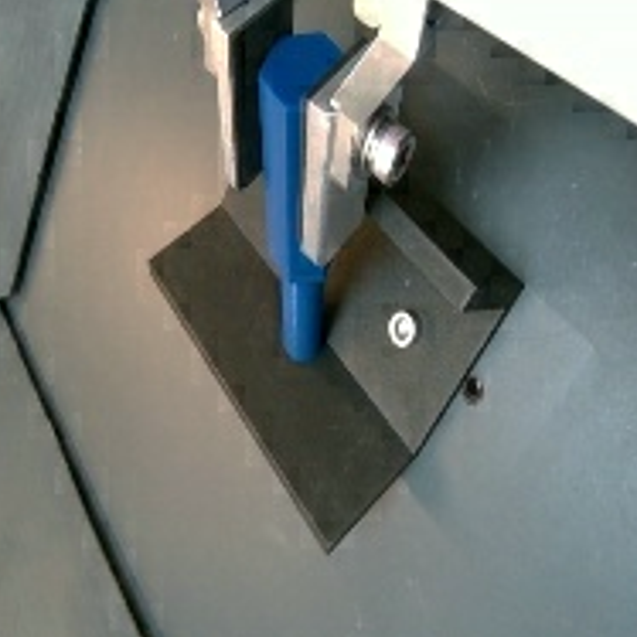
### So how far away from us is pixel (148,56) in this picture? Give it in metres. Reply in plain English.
The estimated depth of pixel (148,56) from the camera is 0.279m.

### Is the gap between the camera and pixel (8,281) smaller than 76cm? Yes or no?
yes

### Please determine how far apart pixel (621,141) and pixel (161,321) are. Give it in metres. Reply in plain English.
Measured point to point, pixel (621,141) and pixel (161,321) are 0.212m apart.

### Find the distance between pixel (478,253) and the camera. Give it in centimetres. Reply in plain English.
The distance between the lens and pixel (478,253) is 17.1cm.

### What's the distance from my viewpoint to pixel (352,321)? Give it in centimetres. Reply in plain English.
The camera sees pixel (352,321) at a depth of 20.6cm.

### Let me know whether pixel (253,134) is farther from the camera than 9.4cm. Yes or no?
yes

